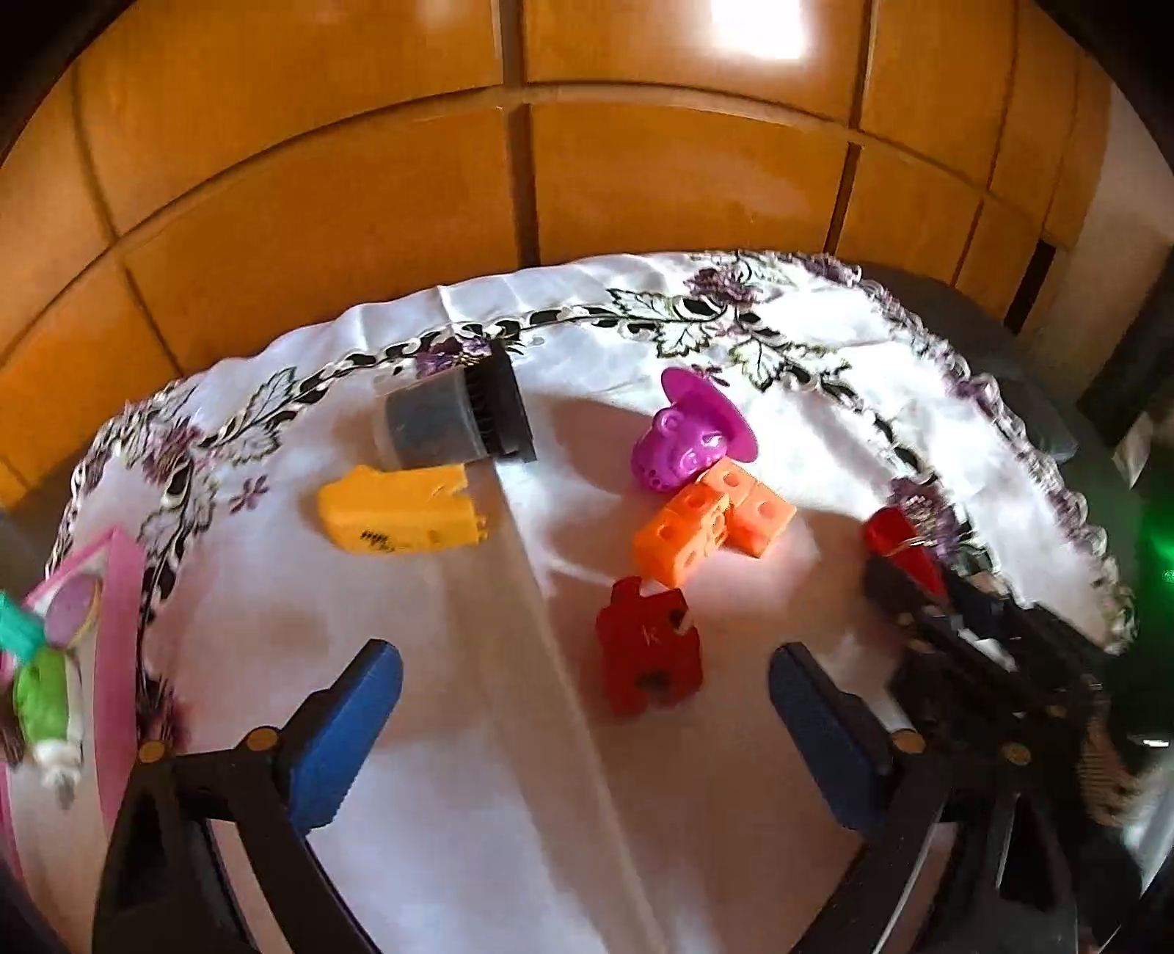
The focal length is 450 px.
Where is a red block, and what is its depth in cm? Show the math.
Pixel: (650, 641)
Edges: (602, 651), (699, 635)
Apparent size = √((699 - 602)² + (651 - 635)²) = 98 px
True size ≈ 3.3 cm
Distance from the camera = focal length · true size / apparent size = 450 · 3.3 / 98 = 15.2 cm
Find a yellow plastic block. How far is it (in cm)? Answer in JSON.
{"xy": [373, 511], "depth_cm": 16.0}
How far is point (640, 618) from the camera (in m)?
0.15
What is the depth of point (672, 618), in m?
0.15
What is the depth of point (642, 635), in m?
0.14
